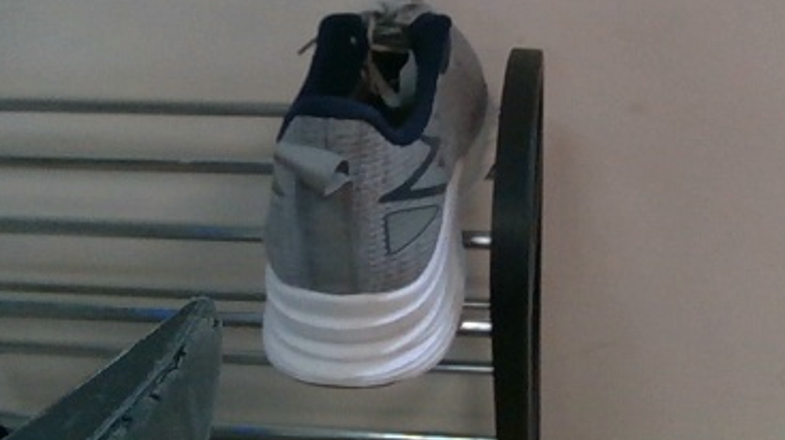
How much farther forward along the gripper's pointing direction is the sneaker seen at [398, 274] than the fingertips?
[1] 0.273 m
[2] 0.193 m
[3] 0.386 m
[4] 0.546 m
[2]

Is the sneaker right of the gripper or left of it?
[1] left
[2] right
[1]

